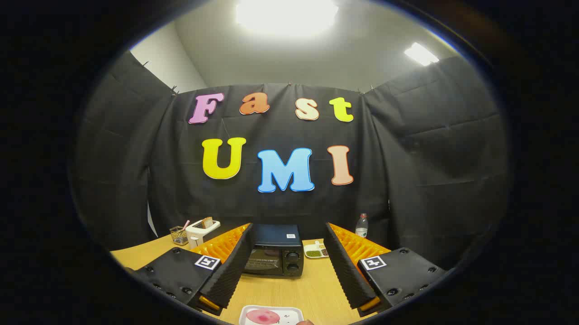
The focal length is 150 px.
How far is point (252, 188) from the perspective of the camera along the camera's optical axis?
0.875m

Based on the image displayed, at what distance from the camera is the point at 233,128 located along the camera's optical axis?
3.121 feet

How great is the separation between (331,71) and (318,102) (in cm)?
140.9

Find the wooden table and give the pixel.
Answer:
(312, 289)

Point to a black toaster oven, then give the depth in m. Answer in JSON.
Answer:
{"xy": [274, 251], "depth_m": 0.375}

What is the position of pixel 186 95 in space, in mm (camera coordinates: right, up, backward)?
(-1035, 816, -971)

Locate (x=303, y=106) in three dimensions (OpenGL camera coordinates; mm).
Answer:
(82, 555, -1067)

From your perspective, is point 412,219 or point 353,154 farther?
point 353,154

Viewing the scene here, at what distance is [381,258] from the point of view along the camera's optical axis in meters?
0.062

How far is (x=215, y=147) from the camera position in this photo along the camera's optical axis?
904 mm

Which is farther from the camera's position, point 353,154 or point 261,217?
point 353,154

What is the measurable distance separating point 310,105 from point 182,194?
1221 millimetres

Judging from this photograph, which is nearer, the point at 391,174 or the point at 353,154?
the point at 391,174

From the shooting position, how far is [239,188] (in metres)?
0.864

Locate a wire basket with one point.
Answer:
[179,235]

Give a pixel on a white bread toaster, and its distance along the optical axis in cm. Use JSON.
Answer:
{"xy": [201, 230], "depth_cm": 49.1}

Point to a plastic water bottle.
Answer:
(361, 225)

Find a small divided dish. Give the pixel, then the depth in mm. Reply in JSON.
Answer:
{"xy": [315, 250], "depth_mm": 591}

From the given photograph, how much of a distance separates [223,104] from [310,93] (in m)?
0.739

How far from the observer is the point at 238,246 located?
0.093 m

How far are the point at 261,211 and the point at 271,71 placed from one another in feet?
7.640

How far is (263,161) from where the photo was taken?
3.010ft

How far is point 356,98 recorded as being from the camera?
1153 mm
